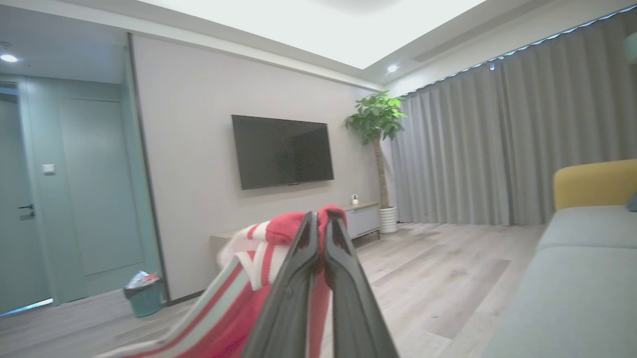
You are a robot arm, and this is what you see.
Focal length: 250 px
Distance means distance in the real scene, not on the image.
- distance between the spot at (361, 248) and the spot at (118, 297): 2.53m
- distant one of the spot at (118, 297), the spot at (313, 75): the spot at (313, 75)
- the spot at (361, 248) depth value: 2.77m
